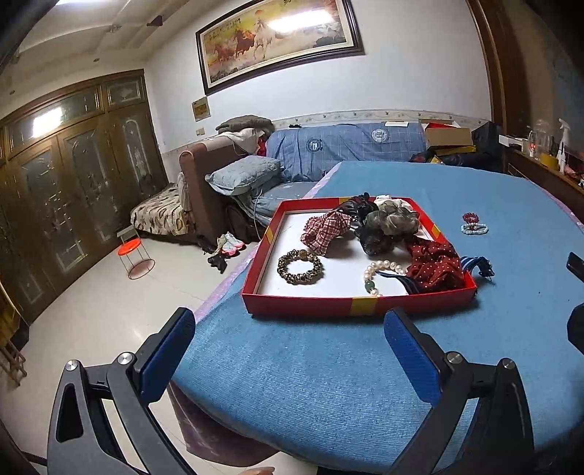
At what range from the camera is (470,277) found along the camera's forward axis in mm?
195

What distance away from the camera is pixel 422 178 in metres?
0.575

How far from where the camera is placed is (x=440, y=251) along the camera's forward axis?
0.231 m

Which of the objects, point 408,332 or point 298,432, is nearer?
point 408,332

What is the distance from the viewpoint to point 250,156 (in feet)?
6.373

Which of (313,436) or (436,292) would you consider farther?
(436,292)

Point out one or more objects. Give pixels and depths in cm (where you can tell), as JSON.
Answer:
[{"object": "pale bead bracelet", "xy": [473, 225]}, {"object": "gold-brown bracelet", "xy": [299, 267]}, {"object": "green bead", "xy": [370, 285], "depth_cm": 24.1}, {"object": "sofa", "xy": [346, 146], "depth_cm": 169.0}, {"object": "plaid scrunchie", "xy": [324, 230], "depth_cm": 29.0}, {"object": "red dotted scrunchie", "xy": [434, 267], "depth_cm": 21.9}]

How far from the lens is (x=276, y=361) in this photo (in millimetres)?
186

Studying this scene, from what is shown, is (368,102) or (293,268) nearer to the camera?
(293,268)

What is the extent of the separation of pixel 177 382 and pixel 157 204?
2.694 metres

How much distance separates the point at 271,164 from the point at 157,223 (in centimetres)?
144.4

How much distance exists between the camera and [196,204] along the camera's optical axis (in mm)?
1767

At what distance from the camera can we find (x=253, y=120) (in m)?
1.944

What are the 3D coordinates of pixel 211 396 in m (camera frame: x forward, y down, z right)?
(0.159, 0.135, -0.070)

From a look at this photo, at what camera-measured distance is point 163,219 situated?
209.6 centimetres

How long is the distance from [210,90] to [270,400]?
3.043 m

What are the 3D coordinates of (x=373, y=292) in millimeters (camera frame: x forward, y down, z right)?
(232, 52, 92)

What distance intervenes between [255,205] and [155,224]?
138.2 cm
